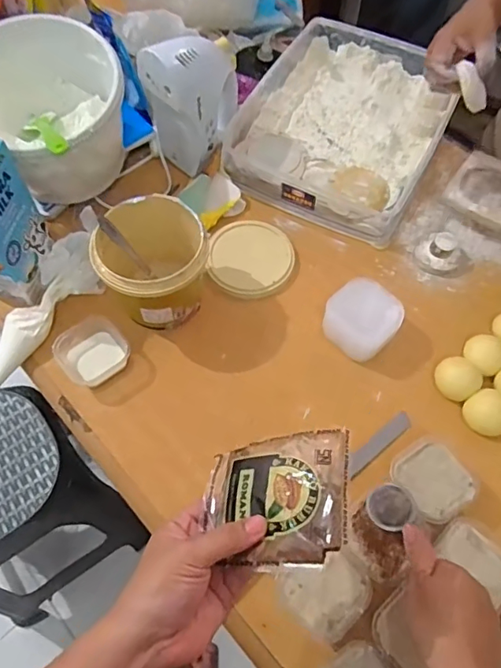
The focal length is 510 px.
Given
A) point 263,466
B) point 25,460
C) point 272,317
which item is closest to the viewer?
point 263,466

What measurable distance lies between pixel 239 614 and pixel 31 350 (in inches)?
15.38

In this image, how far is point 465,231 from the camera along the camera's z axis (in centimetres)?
74.6

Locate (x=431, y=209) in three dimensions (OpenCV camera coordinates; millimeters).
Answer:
(272, -188, 766)

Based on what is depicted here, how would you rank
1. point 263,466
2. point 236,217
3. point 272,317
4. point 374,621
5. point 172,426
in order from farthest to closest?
point 236,217
point 272,317
point 172,426
point 374,621
point 263,466

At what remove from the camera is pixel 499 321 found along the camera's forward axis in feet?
2.164

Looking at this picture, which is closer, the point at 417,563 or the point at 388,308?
the point at 417,563

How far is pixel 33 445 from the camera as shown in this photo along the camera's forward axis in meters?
0.885

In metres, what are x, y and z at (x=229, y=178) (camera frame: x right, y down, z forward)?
(-0.032, -0.237, 0.776)

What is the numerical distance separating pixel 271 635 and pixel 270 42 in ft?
2.980

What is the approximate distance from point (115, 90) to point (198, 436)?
43.4 centimetres

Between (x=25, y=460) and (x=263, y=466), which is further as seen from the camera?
(x=25, y=460)

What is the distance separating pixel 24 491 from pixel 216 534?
639mm

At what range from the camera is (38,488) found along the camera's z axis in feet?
2.794

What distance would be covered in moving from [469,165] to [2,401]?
0.876 metres

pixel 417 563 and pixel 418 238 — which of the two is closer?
pixel 417 563

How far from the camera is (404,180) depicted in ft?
2.433

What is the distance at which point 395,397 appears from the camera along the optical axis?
62.2 cm

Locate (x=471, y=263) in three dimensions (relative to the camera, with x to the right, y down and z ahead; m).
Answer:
(0.314, -0.100, 0.725)

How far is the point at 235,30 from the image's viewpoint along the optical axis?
92.5 centimetres

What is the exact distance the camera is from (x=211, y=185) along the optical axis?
2.499 ft

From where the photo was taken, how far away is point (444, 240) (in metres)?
0.693

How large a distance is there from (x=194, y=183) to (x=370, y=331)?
1.156 ft
